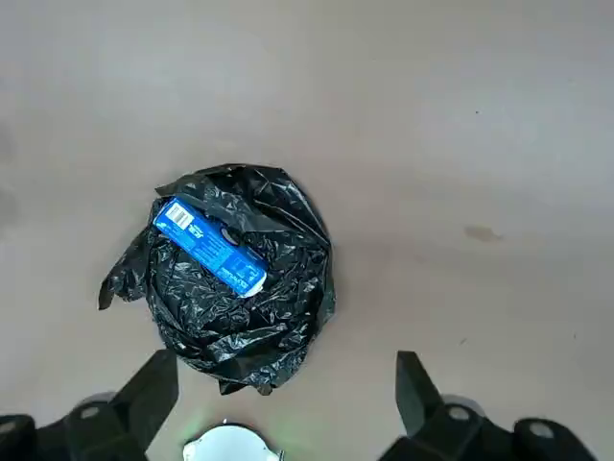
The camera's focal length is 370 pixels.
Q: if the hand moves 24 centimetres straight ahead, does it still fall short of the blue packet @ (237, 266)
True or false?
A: True.
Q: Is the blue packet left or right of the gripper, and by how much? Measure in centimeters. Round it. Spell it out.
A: Left eleven centimetres.
